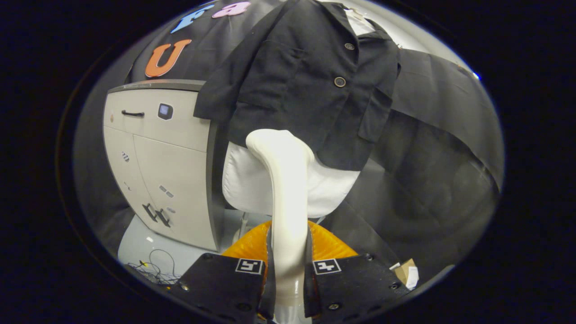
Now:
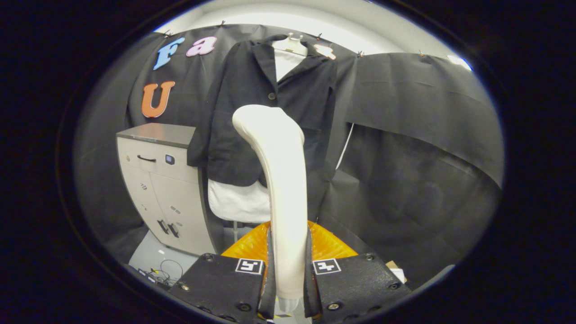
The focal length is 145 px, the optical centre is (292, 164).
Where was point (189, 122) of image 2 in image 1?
[199, 78]
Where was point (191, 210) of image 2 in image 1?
[189, 192]
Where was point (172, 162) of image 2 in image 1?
[168, 115]
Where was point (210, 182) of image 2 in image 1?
[232, 147]
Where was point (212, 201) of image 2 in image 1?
[228, 182]
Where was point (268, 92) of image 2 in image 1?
[344, 41]
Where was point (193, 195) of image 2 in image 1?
[195, 171]
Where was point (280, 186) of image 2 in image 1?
moved
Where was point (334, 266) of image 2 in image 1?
on the gripper
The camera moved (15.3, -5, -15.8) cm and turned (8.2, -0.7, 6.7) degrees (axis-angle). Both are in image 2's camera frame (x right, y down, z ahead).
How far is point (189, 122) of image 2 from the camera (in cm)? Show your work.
Same point in image 1: (199, 78)
Lens distortion: too large to triangulate
Depth ≈ 70.7 cm
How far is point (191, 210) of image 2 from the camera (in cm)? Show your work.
Same point in image 1: (189, 192)
Lens distortion: too large to triangulate
Depth ≈ 48.2 cm
